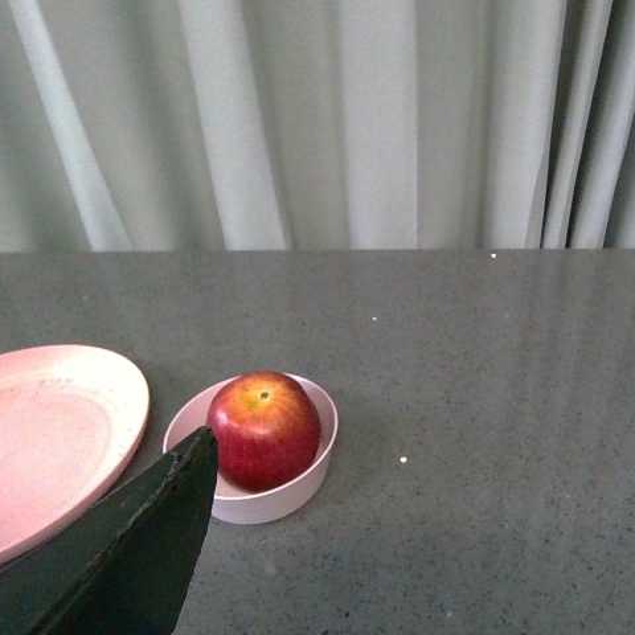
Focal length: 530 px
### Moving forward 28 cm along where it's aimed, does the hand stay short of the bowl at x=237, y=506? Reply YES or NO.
NO.

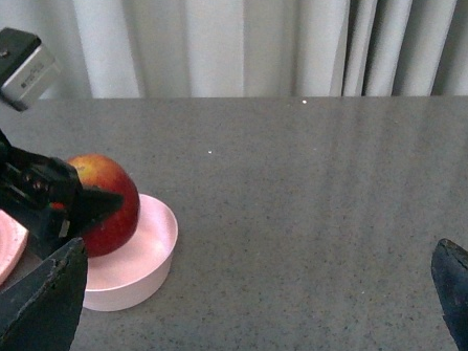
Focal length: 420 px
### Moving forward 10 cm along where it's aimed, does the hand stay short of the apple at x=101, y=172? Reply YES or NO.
YES.

